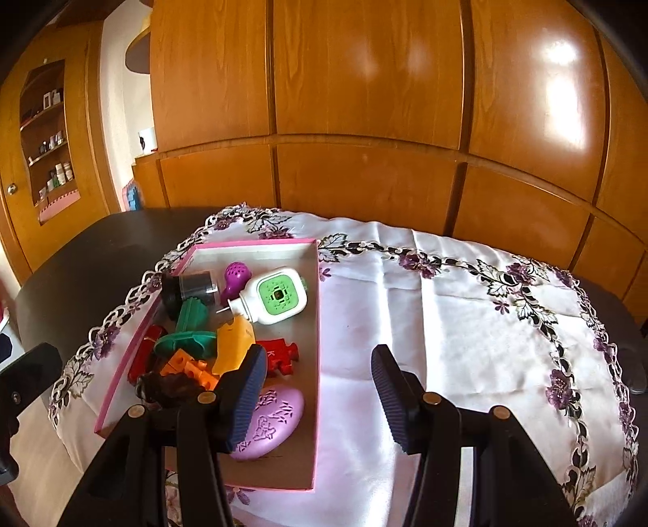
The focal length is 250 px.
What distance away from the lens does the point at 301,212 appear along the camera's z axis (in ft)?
1.660

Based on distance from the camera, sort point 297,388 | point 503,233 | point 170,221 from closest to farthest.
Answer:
1. point 297,388
2. point 503,233
3. point 170,221

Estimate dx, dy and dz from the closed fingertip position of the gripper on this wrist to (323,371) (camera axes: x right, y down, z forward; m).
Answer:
(0.004, 0.044, 0.090)

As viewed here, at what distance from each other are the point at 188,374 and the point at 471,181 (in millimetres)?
540

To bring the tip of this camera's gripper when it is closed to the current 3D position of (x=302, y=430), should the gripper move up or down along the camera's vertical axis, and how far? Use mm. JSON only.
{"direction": "down", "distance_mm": 78}

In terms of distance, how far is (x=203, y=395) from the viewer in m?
0.074

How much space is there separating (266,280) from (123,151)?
1796mm

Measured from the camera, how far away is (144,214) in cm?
61.0

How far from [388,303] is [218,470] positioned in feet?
0.878

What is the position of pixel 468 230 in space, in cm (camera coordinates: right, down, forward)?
(32.1, -11.3, 45.5)

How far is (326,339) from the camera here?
0.817ft

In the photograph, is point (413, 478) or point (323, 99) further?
point (323, 99)

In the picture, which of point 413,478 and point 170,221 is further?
point 170,221

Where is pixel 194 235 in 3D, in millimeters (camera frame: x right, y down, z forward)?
(-243, -95, 439)

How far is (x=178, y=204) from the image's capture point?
2.074 feet

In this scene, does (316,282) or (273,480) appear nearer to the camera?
(273,480)

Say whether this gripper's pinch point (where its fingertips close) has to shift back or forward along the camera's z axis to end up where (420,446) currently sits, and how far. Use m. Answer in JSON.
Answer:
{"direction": "back", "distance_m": 0.067}

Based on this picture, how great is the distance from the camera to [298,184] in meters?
0.509

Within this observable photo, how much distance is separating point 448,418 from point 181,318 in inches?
9.23

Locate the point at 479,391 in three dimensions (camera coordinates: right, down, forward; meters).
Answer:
(0.160, 0.107, 0.193)

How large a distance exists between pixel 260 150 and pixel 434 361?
1.687ft

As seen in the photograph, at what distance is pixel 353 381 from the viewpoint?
21.0 centimetres

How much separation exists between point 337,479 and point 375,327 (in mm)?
161

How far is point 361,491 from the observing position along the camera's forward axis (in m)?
0.132

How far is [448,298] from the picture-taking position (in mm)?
298

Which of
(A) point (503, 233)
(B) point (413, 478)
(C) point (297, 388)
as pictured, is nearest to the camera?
(B) point (413, 478)

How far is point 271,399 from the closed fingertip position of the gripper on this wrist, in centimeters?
6.8
